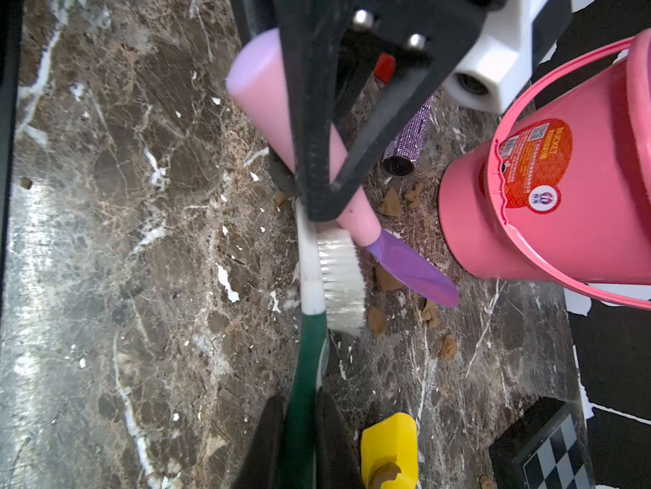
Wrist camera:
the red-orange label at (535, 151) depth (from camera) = 24.6cm
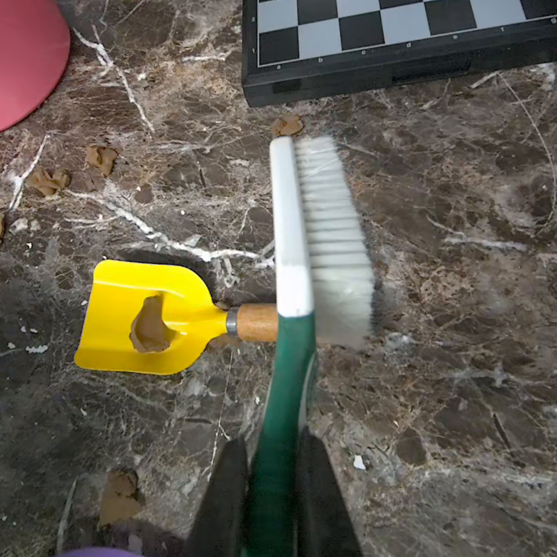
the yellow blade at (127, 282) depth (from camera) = 29.0cm
